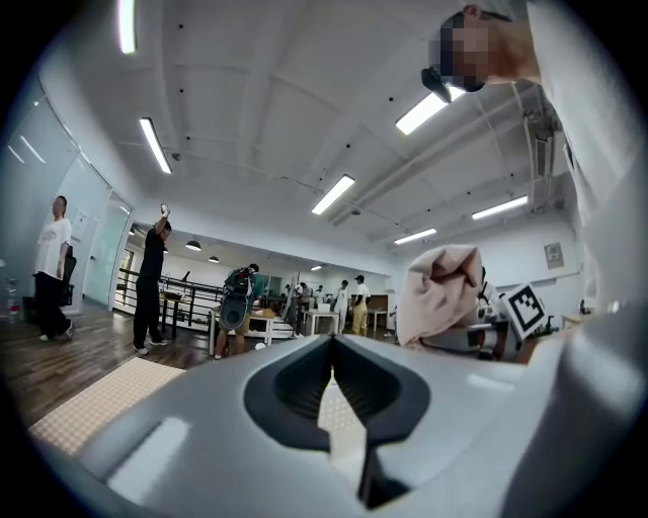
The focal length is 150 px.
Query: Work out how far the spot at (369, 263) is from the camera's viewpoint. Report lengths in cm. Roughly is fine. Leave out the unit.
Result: 471
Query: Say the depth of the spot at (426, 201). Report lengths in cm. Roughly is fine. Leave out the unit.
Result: 299
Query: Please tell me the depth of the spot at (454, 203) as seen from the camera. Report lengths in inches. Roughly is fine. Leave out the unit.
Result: 109
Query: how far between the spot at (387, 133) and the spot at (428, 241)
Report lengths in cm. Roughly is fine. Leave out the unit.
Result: 352
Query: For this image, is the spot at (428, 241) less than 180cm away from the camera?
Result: No
